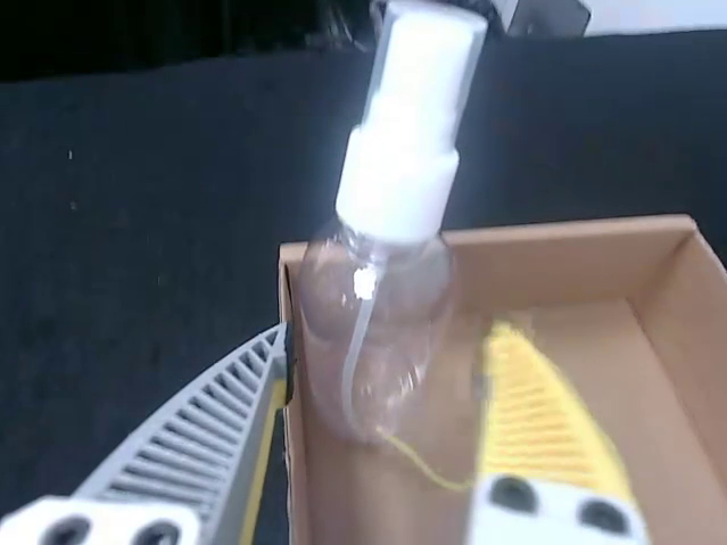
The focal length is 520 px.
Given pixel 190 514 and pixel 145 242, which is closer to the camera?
pixel 190 514

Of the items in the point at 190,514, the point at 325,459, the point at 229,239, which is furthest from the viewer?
the point at 229,239

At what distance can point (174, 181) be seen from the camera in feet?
0.940

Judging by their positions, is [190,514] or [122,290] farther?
[122,290]

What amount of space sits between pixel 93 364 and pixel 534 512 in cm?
19.9

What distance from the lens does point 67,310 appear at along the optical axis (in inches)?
9.29

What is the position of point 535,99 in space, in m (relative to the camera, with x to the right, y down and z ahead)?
(0.111, -0.112, 0.337)

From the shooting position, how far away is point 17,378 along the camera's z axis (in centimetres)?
21.7

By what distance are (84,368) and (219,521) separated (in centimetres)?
17.1

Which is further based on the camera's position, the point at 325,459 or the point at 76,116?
the point at 76,116

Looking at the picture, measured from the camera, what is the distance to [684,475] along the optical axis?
0.663 ft

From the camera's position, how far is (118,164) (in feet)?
0.960

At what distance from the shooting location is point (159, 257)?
0.255 metres

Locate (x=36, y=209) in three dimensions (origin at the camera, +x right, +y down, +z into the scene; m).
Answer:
(-0.174, -0.033, 0.272)

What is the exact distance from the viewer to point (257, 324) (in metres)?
0.235

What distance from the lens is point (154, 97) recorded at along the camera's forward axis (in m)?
0.327

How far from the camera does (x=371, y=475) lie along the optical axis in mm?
200

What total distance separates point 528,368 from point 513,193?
0.192m

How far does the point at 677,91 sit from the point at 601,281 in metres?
0.199

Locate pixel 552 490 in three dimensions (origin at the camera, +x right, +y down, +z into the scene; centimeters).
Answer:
(3.0, 3.5, 8.5)

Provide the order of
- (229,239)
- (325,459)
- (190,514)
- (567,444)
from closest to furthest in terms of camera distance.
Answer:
(190,514) → (567,444) → (325,459) → (229,239)

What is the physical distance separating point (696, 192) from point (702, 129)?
5.9cm

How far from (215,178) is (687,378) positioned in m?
0.247
